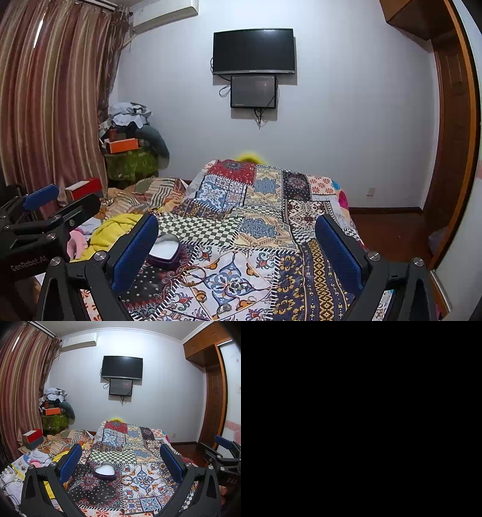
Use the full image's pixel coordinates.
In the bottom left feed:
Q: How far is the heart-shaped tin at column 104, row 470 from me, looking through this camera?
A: 1.2 feet
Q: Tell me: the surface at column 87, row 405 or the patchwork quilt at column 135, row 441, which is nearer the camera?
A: the patchwork quilt at column 135, row 441
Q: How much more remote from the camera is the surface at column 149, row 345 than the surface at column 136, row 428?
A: 1.3 feet
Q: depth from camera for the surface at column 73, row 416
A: 5.5 feet
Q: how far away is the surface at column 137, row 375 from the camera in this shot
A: 4.9 feet
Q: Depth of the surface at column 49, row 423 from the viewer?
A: 4.2 feet
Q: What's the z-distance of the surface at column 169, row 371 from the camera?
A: 4.9 feet
